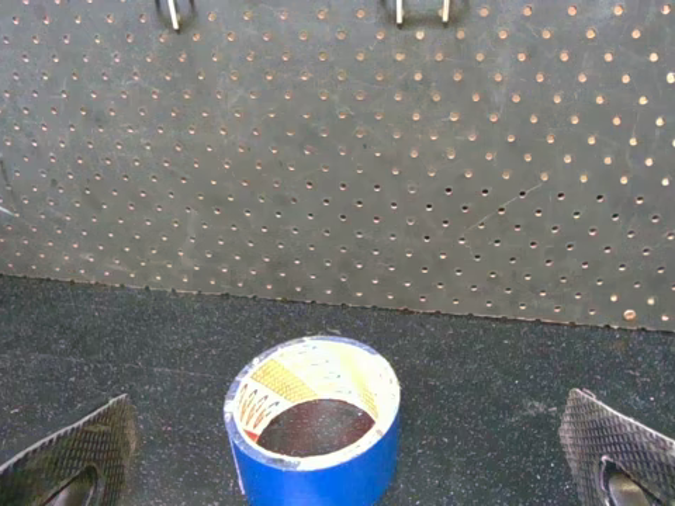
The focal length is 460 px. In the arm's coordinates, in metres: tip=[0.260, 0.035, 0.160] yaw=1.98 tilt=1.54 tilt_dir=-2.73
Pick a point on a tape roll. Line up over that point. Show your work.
Tape roll: at (321, 371)
Going straight down, the gripper lands: below the image
Offset right in the image ≈ -0.022 m
Offset up in the image ≈ 0.133 m
Image right, in the arm's axes = (cos(yaw), sin(yaw)) = (cos(1.98), sin(1.98)) = (-0.398, 0.917)
Image up, in the arm's axes = (-sin(yaw), cos(yaw)) = (-0.917, -0.398)
Move = offset right * image right + offset up * image up = -0.022 * (-0.398, 0.917) + 0.133 * (-0.917, -0.398) = (-0.113, -0.073) m
New position = tip + move = (0.260, 0.035) + (-0.113, -0.073) = (0.147, -0.038) m
Length of the move = sqrt((-0.113)^2 + (-0.073)^2) = 0.135 m
Lined up before moving (within 0.02 m)? 0.135 >= 0.02, so no
